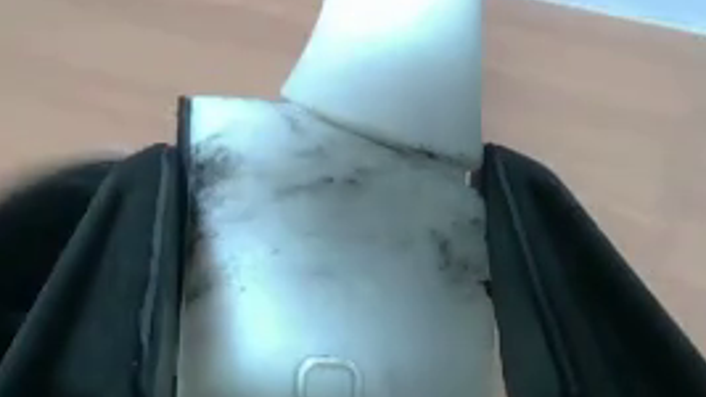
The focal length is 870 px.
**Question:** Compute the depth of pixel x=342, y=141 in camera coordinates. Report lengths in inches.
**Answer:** 5.2 in.

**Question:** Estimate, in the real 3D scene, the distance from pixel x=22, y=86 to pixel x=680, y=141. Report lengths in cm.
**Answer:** 53.8 cm.

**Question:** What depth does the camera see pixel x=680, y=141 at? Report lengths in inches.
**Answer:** 25.7 in.

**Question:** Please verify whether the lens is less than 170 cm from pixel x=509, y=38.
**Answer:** Yes.

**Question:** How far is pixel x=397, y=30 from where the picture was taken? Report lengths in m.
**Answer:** 0.138 m.

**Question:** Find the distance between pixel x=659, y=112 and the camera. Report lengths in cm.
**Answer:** 66.4 cm.

